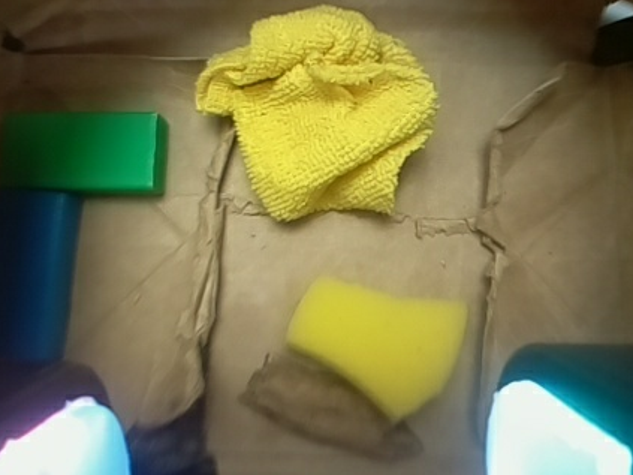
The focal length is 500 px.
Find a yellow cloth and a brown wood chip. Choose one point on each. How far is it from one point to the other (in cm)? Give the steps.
Yellow cloth: pixel (320, 110), depth ≈ 16.4 cm
Brown wood chip: pixel (313, 402), depth ≈ 17.0 cm
Difference in the image plane ≈ 9.9 cm
Depth difference = 17.0 − 16.4 = 0.6 cm
Total distance = √(difference in the image plane² + depth difference²) = √(9.9² + 0.6²) = 9.9 cm
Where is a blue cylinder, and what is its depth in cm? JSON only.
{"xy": [29, 276], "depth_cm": 17.8}
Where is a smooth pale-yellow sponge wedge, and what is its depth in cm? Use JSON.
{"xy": [380, 340], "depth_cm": 15.9}
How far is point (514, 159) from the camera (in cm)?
18.4
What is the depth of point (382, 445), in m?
0.17
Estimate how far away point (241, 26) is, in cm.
19.6
